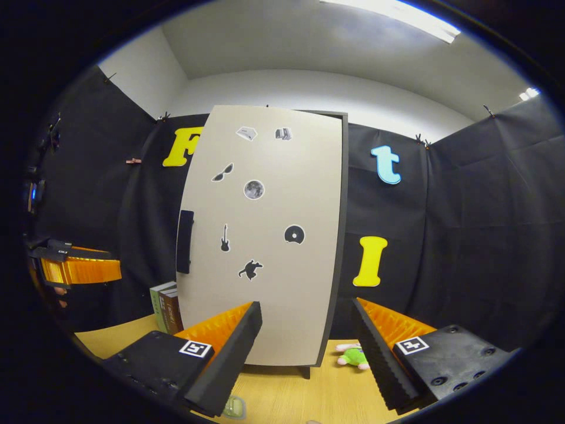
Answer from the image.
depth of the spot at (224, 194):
40 centimeters
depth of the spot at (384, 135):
96 centimeters
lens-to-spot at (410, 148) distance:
94 centimeters
